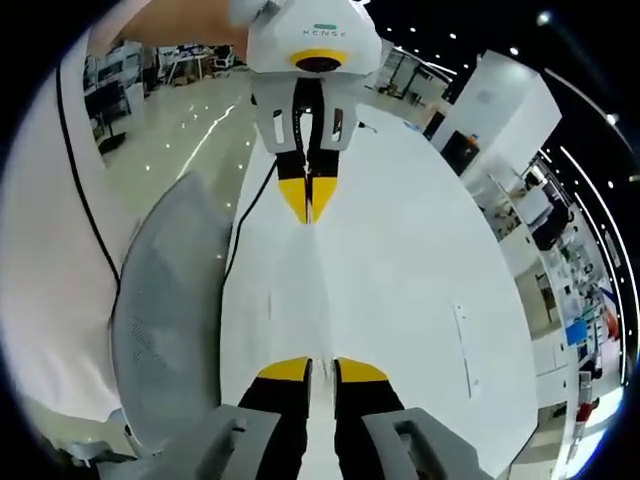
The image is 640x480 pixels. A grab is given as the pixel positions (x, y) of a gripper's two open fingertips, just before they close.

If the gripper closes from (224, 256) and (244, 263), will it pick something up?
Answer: No

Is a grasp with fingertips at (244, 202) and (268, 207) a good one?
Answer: Yes

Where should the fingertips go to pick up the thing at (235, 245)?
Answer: [[247, 198], [266, 207]]

